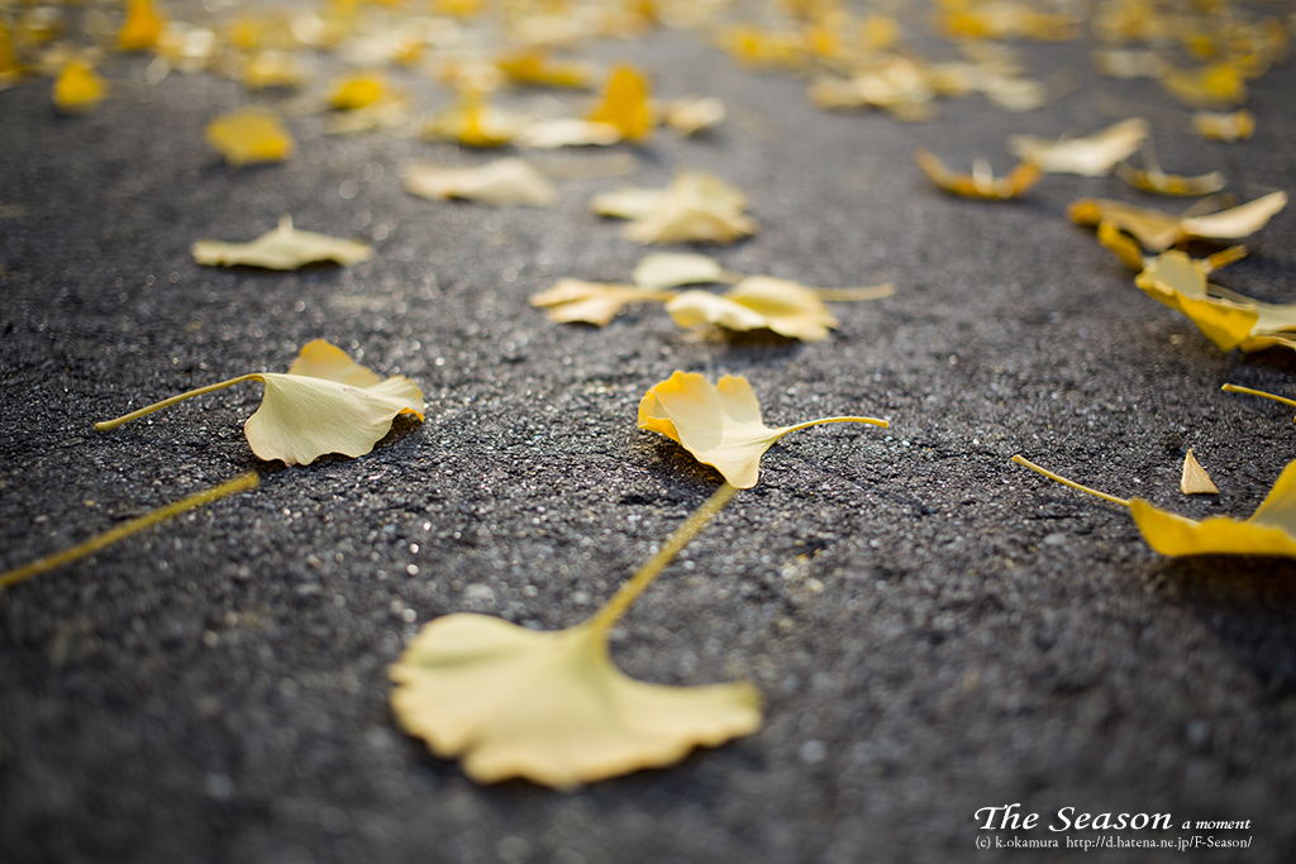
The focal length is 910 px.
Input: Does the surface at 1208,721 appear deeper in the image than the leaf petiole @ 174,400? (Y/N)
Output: N
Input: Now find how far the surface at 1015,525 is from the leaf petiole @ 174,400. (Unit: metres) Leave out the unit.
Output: 0.189
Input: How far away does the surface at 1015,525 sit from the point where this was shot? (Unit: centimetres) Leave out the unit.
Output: 19.7
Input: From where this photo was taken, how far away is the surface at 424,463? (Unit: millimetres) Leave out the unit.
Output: 212
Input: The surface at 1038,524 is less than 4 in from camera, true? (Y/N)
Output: N
